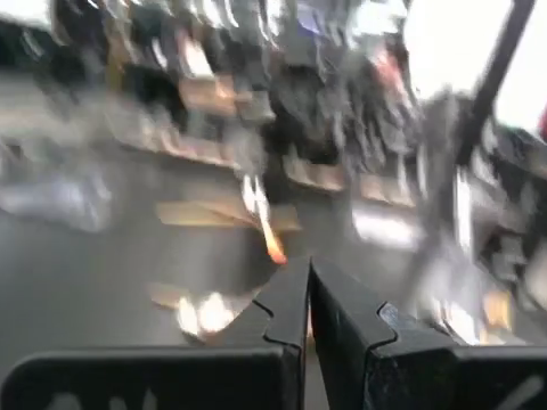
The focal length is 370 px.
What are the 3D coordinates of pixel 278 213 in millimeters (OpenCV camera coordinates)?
(9, 15, 632)

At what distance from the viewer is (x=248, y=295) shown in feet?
1.302

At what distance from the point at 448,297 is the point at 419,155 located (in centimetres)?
35.6

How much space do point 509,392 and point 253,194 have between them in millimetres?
655

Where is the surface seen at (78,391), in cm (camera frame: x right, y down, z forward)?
(-1.9, 1.8, 3.6)

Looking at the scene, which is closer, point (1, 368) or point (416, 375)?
point (416, 375)

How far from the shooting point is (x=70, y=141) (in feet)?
2.400

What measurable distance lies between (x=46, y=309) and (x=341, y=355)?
12.86 inches

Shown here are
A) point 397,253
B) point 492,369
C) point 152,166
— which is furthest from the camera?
point 152,166

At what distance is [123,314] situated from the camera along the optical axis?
329 mm

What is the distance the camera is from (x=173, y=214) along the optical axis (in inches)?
21.33

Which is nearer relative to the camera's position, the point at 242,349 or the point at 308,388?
the point at 242,349

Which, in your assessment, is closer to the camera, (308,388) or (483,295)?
(308,388)

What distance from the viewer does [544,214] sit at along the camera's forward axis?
772 millimetres

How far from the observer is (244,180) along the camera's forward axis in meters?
0.753

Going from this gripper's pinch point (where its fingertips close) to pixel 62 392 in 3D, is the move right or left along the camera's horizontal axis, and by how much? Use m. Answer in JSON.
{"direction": "left", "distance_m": 0.031}

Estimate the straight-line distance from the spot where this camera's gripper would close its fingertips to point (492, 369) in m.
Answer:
0.075

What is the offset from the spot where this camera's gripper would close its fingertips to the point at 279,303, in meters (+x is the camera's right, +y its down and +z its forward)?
(-0.009, 0.000, -0.036)

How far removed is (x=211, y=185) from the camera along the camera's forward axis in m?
0.687

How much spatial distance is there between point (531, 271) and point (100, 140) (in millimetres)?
980

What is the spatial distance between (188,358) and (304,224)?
578 millimetres

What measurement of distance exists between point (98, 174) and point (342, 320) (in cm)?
62.8

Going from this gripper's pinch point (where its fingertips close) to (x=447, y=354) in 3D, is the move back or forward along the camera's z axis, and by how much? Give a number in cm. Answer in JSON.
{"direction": "back", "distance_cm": 7.2}

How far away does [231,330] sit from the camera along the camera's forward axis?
0.208ft

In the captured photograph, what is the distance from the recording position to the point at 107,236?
449mm

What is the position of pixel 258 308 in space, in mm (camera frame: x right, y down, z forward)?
(-3, 20, 72)

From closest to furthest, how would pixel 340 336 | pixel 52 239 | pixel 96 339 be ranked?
1. pixel 340 336
2. pixel 96 339
3. pixel 52 239
